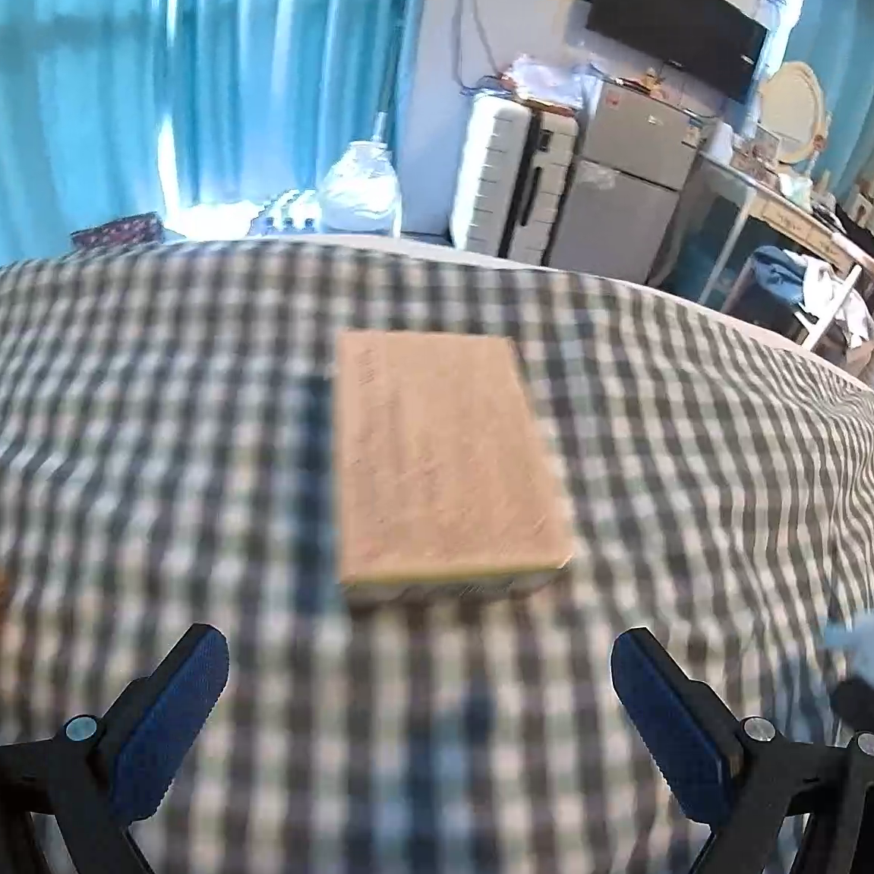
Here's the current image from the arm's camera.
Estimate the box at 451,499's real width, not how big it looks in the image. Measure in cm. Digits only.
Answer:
7.3
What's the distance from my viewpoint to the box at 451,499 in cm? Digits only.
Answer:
14.5
